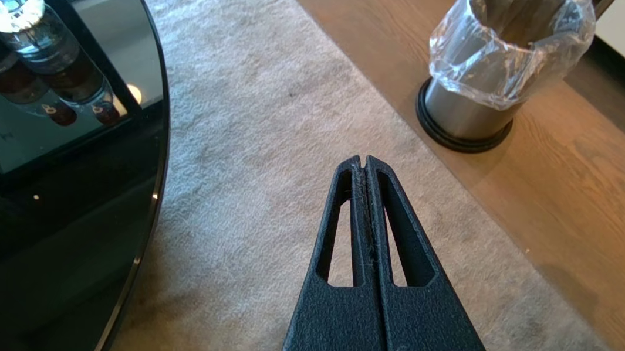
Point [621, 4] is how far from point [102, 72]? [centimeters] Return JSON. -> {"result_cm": 99.2}
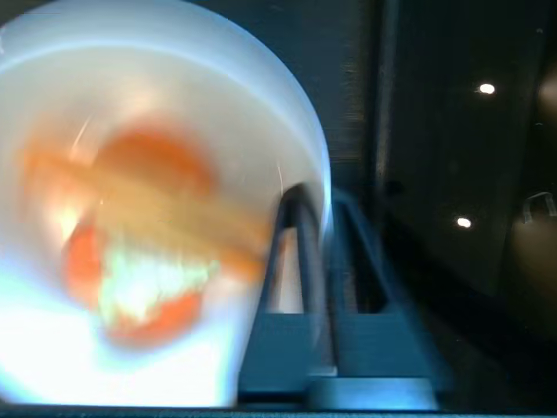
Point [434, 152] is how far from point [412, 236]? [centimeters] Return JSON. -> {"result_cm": 3.5}
